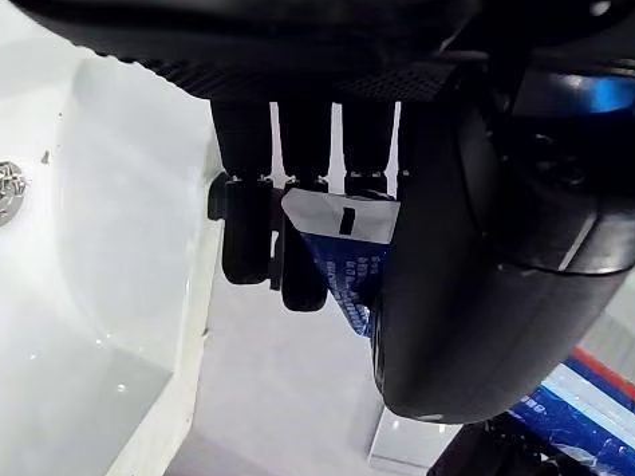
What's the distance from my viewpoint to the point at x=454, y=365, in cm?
I'd estimate 6.5 cm.

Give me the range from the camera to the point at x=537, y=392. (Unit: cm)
13.5 cm.

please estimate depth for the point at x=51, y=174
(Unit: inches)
The depth is 17.1 in.

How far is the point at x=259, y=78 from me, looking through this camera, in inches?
I'd estimate 3.3 in.

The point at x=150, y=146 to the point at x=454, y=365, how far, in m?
My estimate is 0.443 m.

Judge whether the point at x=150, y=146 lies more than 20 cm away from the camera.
yes

